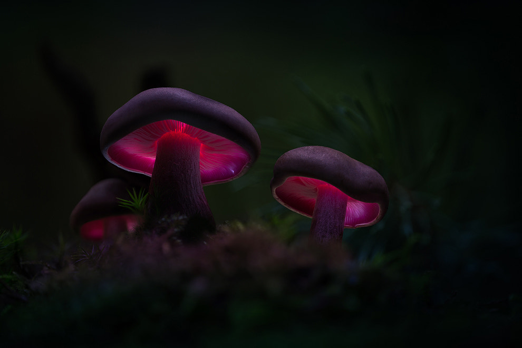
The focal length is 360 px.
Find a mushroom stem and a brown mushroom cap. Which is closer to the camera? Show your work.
Mushroom stem: at (178, 182), depth: about 15.4 cm
Brown mushroom cap: at (185, 114), depth: about 12.7 cm
Comparison: 12.7 < 15.4
Closer: brown mushroom cap
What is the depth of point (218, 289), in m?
0.080
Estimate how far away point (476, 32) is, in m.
0.192
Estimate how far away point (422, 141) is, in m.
0.185
